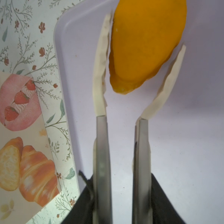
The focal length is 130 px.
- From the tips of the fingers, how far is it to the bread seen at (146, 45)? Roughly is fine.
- 11 cm
